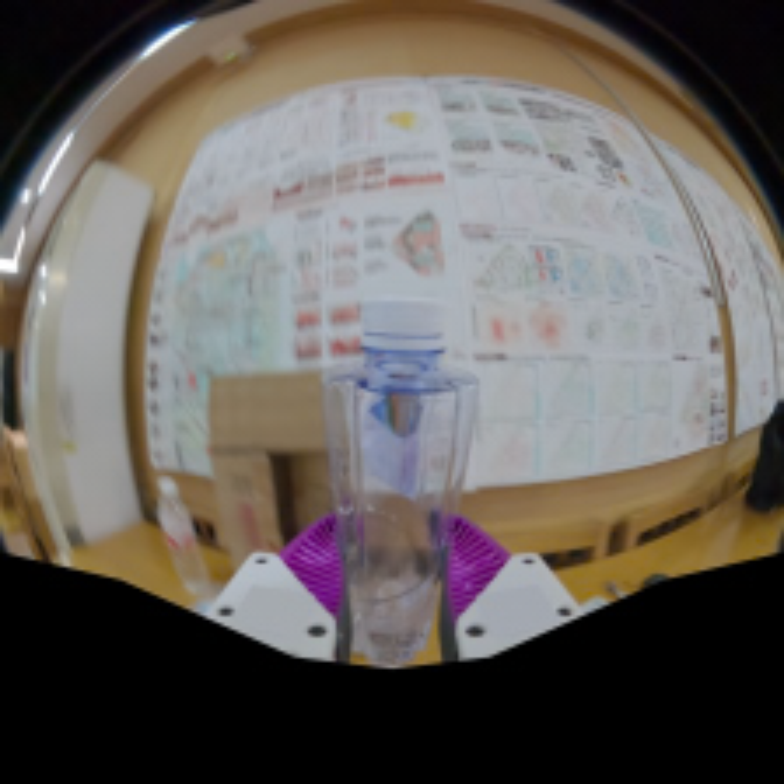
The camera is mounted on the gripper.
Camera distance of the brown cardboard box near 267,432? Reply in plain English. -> 39.2 cm.
